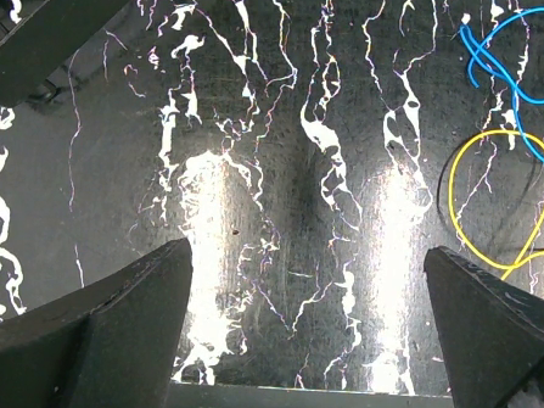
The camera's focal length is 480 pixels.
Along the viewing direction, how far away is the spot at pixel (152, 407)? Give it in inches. That's 4.6 inches.
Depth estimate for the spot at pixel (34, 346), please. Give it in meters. 0.070 meters or so.
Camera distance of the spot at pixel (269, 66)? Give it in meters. Depth: 0.309 meters.
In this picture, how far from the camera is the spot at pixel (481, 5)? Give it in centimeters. Estimated at 29.5 centimeters.
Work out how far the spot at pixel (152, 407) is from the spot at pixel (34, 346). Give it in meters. Approximately 0.054 meters.
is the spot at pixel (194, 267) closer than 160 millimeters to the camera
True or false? false
